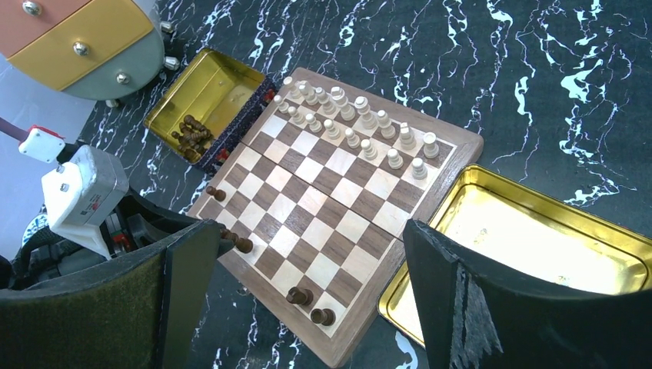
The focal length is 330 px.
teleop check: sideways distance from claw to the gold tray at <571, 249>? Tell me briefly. Probably 23.6 centimeters right.
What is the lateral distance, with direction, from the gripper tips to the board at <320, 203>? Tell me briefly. For the board: 0.2 centimeters right.
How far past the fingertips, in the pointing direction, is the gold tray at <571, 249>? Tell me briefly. Around 6.7 centimeters forward.
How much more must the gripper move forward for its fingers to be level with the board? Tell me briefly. 15.8 centimeters from the fingertips.
